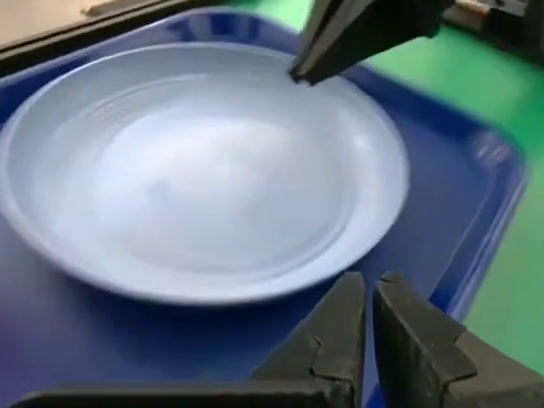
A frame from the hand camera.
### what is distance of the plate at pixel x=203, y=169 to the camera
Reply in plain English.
321 millimetres or so.

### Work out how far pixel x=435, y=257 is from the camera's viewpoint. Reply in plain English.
About 283 millimetres from the camera.

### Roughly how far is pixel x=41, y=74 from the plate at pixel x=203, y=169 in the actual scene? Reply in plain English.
It comes to 152 millimetres.

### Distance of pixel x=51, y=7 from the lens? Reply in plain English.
Maybe 2267 millimetres.

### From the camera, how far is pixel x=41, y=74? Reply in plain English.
I'd estimate 360 millimetres.

